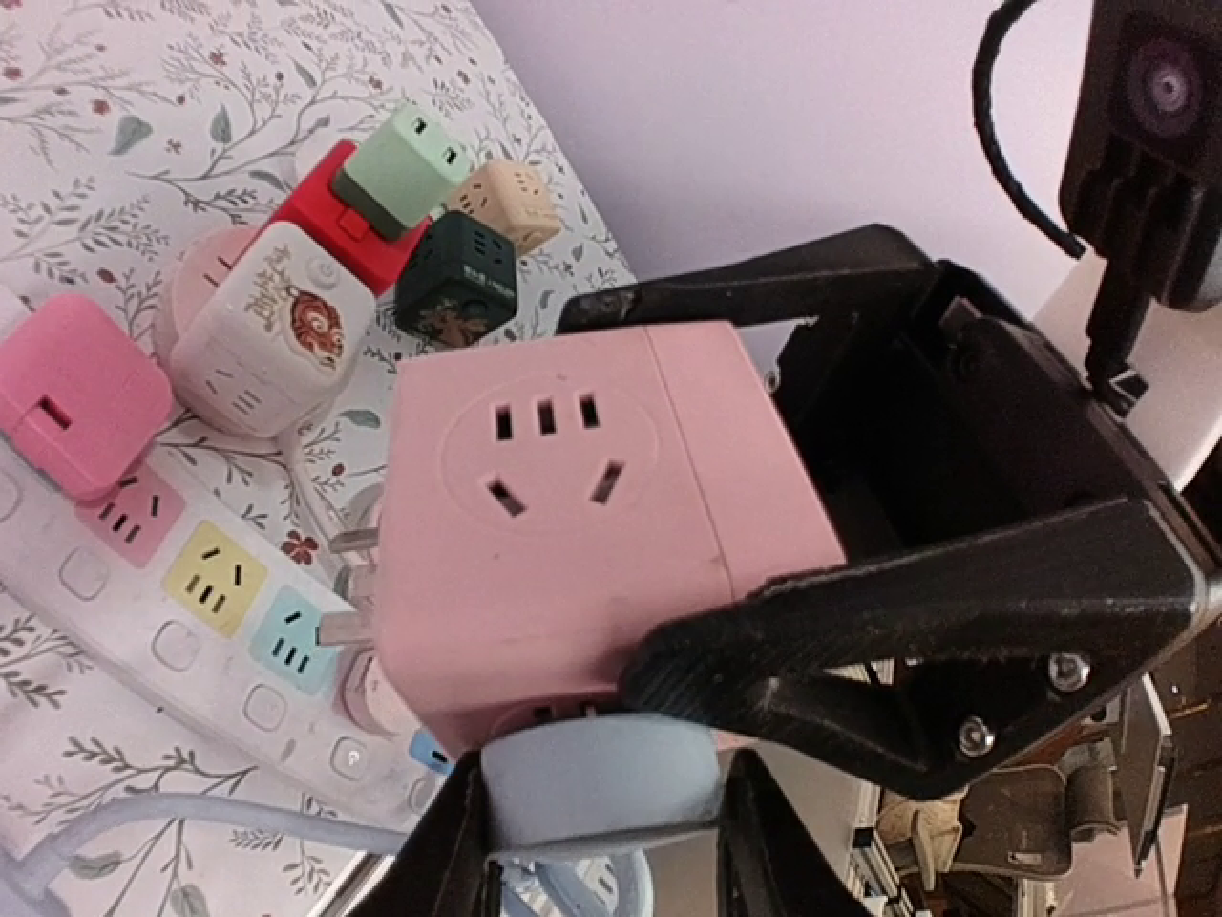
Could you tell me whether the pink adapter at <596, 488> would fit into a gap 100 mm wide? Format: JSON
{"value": true}

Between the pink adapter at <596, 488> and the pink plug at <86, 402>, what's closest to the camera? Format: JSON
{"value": "pink adapter"}

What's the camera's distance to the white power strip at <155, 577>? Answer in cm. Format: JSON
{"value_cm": 19.1}

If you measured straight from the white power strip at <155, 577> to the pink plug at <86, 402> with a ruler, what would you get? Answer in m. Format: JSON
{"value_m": 0.066}

